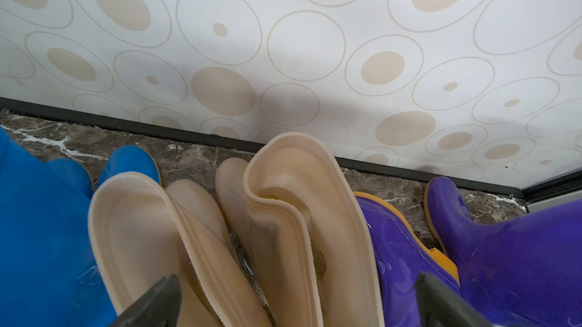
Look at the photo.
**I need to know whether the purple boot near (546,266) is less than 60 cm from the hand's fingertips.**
yes

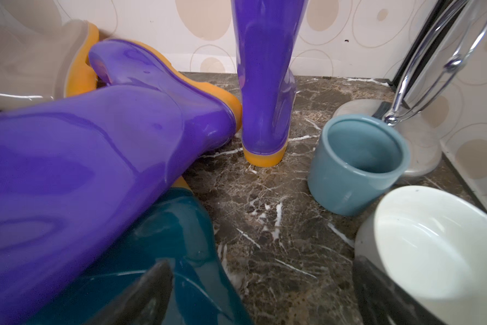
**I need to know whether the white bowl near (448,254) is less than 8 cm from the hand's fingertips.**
no

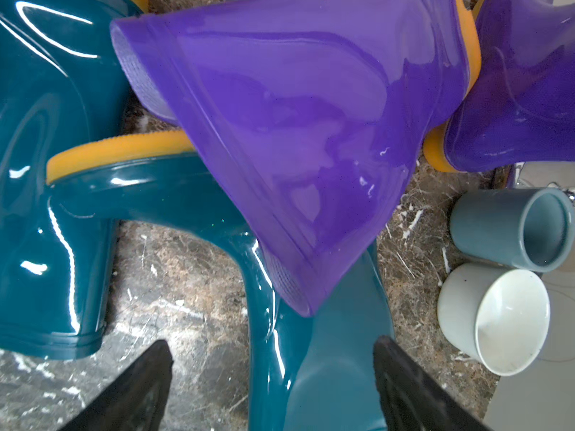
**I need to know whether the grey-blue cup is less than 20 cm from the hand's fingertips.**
no

